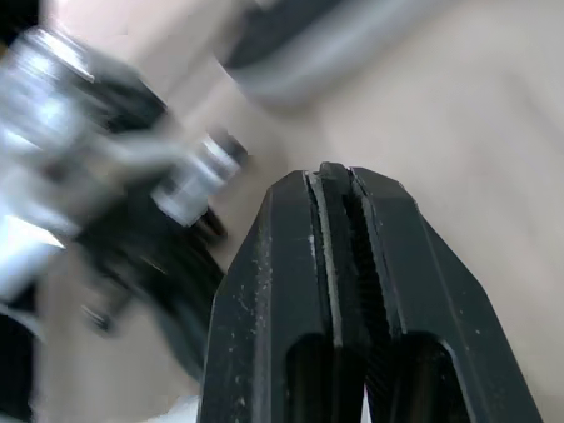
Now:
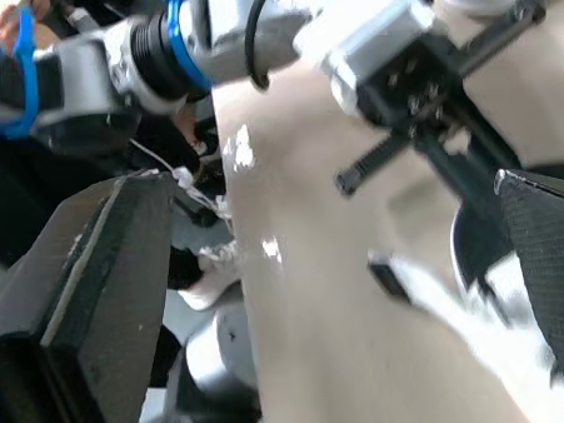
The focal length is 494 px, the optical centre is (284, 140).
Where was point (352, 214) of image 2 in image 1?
[124, 344]
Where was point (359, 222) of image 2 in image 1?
[129, 355]
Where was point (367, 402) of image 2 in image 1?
out of view
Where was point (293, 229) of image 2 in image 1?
[75, 359]
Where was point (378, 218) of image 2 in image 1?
[144, 352]
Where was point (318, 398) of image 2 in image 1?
out of view
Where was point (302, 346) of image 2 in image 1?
out of view
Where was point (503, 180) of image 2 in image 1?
on the gripper
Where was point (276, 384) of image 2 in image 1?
out of view
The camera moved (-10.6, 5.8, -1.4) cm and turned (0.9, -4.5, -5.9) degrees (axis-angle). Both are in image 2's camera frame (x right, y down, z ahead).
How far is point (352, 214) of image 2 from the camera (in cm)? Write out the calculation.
Match in image 1: (124, 344)
Lens distortion: small
Without the rotation = (124, 344) rotated by (-0.9, 4.5, 5.9) degrees = (145, 333)
Shift in x = 145 - 352 = -207 px
Pixels from centre = 145 - 284 = -139 px
Depth = (focal length * move right - pixels from centre * move ahead) / shift = (494 * (-10.6) - (-139) * (-1.4)) / (-207) = (-5236.4 - 194.6) / (-207) = -5431 / (-207) = 26.2 cm
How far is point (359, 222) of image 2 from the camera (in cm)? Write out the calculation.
Match in image 1: (129, 355)
Lens distortion: small
Without the rotation = (129, 355) rotated by (-0.9, 4.5, 5.9) degrees = (149, 344)
Shift in x = 149 - 359 = -210 px
Pixels from centre = 149 - 284 = -135 px
Depth = (focal length * move right - pixels from centre * move ahead) / shift = (494 * (-10.6) - (-135) * (-1.4)) / (-210) = (-5236.4 - 189) / (-210) = -5425.4 / (-210) = 25.8 cm
